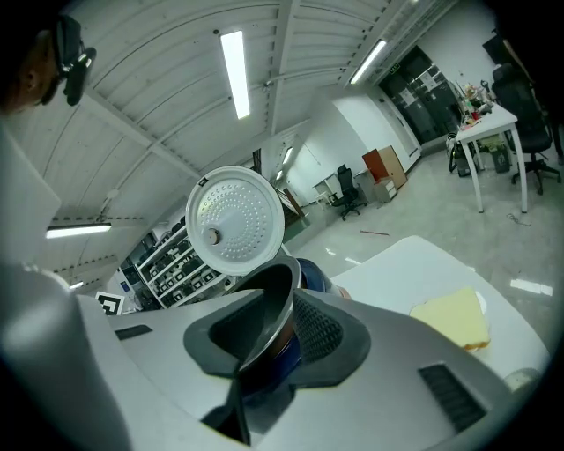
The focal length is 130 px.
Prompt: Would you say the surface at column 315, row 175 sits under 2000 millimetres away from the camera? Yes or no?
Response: No

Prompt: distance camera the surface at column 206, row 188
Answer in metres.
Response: Somewhere near 0.303 metres.

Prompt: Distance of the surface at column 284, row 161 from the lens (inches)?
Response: The depth is 184.0 inches.

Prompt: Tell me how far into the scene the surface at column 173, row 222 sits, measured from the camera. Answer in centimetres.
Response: It's 339.6 centimetres away.

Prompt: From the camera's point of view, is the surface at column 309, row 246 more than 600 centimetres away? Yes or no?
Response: No

